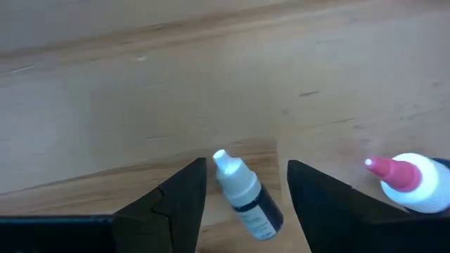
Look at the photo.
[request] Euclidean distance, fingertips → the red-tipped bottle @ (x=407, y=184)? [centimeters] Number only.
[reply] 7.6
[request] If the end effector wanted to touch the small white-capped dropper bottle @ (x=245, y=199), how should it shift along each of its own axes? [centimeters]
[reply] left 0.2, down 0.9, back 1.2
